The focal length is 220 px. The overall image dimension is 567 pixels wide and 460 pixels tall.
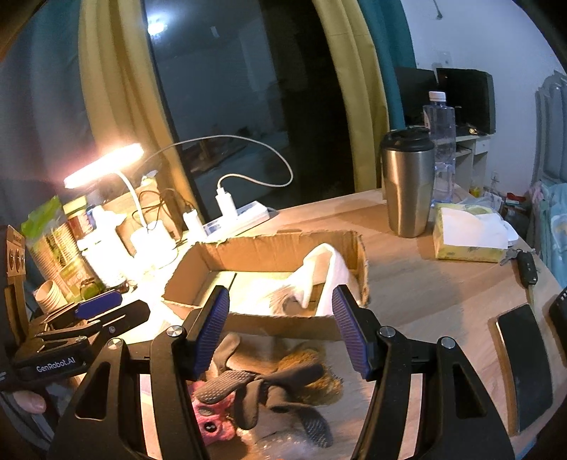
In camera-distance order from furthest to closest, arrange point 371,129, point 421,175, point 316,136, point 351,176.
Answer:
point 351,176 → point 316,136 → point 371,129 → point 421,175

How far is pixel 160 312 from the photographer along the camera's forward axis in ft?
1.042

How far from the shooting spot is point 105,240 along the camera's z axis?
36.7 centimetres

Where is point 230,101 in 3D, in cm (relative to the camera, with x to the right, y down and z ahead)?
(-18.7, -48.7, 69.3)

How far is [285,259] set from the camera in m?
0.317

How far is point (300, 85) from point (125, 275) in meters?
0.894

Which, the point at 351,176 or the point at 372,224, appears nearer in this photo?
the point at 372,224

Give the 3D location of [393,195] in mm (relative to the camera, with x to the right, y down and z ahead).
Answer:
(175, -55, 304)

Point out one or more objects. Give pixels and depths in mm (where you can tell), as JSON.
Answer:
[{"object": "steel tumbler", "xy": [407, 184], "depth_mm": 272}, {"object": "pink plush toy", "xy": [212, 421]}, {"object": "shallow cardboard box", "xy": [283, 322], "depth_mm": 199}, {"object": "white cloth", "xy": [326, 272]}, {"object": "dark grey glove", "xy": [269, 385], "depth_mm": 160}]

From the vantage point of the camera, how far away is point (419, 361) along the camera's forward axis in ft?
0.192

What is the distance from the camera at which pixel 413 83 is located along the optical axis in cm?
92.6

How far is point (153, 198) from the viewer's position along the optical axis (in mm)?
451

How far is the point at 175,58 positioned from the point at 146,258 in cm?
70.0

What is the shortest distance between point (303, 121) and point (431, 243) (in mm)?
715

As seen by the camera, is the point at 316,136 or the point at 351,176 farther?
the point at 351,176

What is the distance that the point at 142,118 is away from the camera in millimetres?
459

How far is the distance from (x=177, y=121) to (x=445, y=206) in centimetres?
79.4

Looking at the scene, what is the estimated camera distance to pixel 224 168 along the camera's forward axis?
76.0 cm
